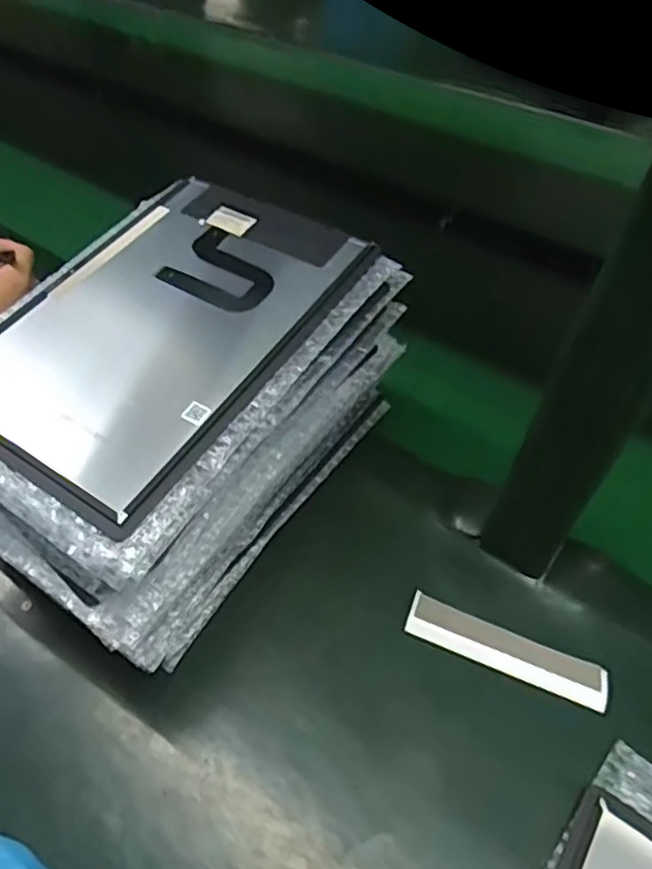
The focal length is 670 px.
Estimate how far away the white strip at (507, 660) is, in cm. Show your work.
Endpoints: (409, 611), (608, 694)
Physical size ≈ 13.2 cm
Size in pixels = √((608 - 409)² + (694 - 611)²) = 216 px
Distance from the camera = focal length · physical size / size in pixels = 670 · 13.2 / 216 = 40.9 cm
